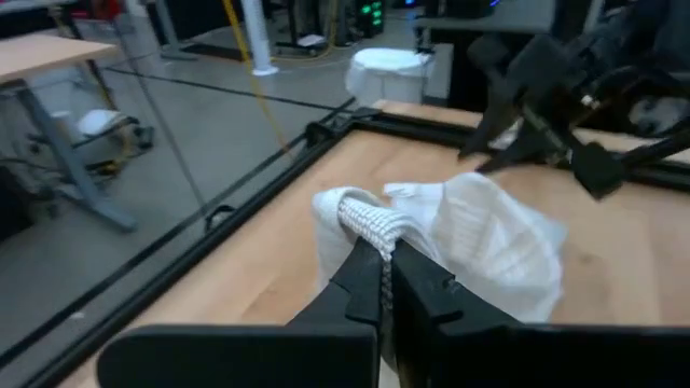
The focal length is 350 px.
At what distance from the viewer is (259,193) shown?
0.599 m

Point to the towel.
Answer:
(367, 221)

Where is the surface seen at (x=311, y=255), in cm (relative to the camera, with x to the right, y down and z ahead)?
(-5.2, 8.2, 49.4)

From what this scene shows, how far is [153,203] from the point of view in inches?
84.52

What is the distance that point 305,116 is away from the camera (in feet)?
10.100

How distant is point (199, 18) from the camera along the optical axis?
5272mm

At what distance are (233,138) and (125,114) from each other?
0.985m

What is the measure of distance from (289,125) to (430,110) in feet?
7.318

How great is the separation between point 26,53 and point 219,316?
73.42 inches

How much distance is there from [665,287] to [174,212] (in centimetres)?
217.1

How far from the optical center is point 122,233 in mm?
1931

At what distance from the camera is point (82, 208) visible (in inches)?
84.36

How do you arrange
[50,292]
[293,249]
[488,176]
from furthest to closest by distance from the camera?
[50,292]
[488,176]
[293,249]

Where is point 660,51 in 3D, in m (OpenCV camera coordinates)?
(0.211, -0.099, 0.234)

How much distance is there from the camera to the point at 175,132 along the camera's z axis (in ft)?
9.776

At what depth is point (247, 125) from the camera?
2.993m

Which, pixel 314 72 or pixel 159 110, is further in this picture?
pixel 314 72

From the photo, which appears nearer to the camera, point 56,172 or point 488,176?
point 488,176
